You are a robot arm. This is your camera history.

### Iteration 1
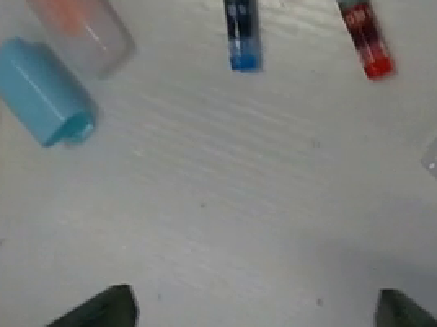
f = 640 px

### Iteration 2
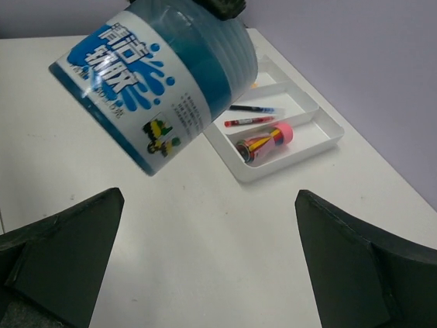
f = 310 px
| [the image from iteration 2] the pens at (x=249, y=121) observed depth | 605 mm. |
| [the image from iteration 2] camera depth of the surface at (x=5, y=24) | 590 mm. |
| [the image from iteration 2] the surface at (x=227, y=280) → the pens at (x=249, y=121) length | 315 mm. |
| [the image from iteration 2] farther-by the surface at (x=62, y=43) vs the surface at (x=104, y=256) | 483 mm. |
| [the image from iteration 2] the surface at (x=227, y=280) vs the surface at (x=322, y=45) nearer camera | The surface at (x=227, y=280). |
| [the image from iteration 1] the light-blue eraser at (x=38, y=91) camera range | 255 mm. |
